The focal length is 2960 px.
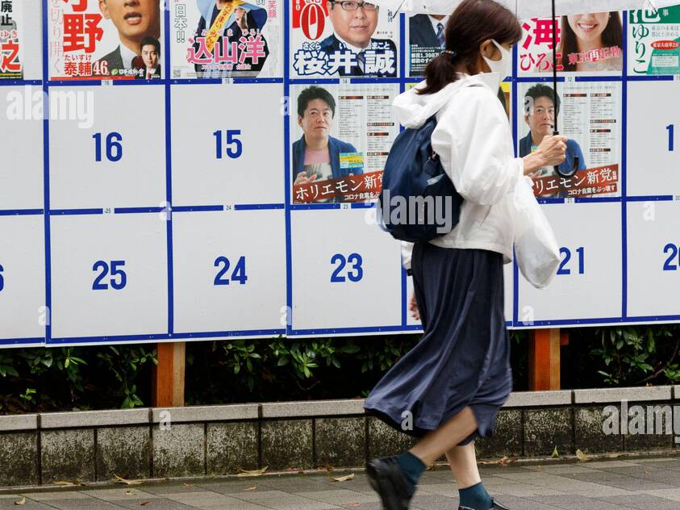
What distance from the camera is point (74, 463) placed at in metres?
15.0

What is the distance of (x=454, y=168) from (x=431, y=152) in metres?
0.24

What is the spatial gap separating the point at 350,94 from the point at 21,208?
6.30 ft

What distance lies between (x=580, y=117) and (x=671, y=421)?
1.79 metres

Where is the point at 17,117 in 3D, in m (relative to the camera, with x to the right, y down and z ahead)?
(-1.63, -0.69, 15.00)

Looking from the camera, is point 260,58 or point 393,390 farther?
point 260,58

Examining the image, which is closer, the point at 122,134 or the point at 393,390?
the point at 393,390

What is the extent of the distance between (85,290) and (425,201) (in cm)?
376

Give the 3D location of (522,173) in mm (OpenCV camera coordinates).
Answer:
(748, -333, 12142)

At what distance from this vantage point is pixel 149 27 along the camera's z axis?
15.3 m

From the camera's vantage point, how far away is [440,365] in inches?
476

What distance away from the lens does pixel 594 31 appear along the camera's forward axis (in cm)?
1639

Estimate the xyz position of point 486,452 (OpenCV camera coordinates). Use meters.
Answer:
(0.80, 1.08, 16.16)

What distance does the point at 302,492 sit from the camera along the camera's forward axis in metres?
14.8

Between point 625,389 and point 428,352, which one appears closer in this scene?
point 428,352

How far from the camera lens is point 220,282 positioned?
51.1ft

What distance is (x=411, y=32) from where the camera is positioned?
52.5 ft

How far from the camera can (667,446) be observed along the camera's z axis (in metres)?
16.6

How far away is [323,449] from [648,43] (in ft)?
9.78

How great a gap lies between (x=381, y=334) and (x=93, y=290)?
169cm

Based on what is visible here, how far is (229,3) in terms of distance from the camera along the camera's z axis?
1545 centimetres
